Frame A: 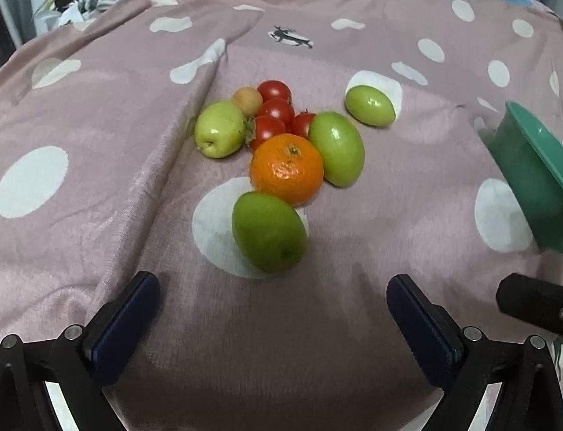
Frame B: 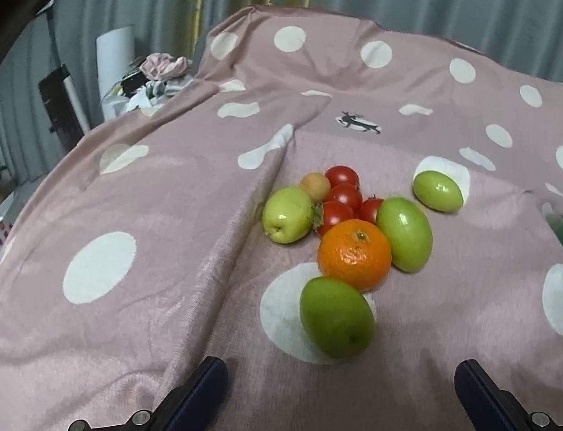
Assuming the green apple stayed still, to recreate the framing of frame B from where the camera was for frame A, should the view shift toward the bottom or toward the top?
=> toward the top
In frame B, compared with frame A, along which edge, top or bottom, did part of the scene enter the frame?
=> top
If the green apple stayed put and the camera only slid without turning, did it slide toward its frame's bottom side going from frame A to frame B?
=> no
